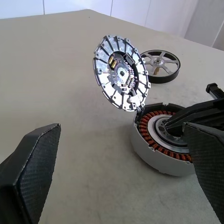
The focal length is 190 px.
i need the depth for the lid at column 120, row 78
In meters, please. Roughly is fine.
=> 0.20 m or so.
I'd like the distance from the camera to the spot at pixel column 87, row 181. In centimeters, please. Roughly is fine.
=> Around 17 cm.
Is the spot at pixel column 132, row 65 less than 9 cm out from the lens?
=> no
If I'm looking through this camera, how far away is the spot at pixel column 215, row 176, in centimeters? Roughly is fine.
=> The camera is 8 cm from the spot at pixel column 215, row 176.
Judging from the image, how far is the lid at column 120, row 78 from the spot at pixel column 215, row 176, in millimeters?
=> I'd say 140 mm.
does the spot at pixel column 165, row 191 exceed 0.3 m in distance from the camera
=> no
